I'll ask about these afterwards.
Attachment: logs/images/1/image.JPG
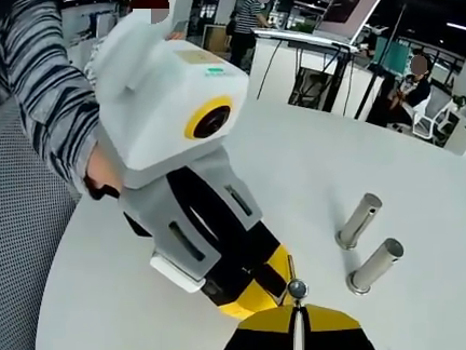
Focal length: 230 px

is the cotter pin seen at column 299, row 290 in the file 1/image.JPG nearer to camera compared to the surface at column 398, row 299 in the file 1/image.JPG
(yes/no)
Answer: Yes.
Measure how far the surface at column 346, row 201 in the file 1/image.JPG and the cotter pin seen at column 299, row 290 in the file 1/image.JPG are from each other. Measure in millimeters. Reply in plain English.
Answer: Somewhere around 193 mm.
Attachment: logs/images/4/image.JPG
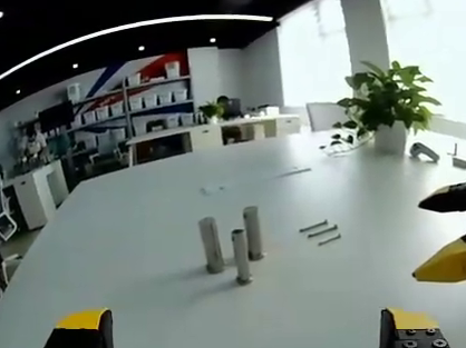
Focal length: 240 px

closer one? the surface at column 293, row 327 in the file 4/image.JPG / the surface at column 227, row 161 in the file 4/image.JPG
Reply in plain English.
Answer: The surface at column 293, row 327 in the file 4/image.JPG sits closer.
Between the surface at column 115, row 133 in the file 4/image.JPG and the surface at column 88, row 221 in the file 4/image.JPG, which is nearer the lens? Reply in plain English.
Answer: The closer one is the surface at column 88, row 221 in the file 4/image.JPG.
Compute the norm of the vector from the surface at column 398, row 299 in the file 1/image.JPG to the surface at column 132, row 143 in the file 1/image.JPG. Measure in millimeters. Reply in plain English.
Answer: Roughly 254 mm in a straight line.
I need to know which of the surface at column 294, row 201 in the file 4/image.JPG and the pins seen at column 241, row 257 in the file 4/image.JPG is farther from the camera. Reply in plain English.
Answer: Looks like the surface at column 294, row 201 in the file 4/image.JPG.
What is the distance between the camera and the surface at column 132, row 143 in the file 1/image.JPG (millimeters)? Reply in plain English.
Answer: Close to 94 mm.
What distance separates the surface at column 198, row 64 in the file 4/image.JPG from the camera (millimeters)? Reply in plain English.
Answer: Roughly 5016 mm.
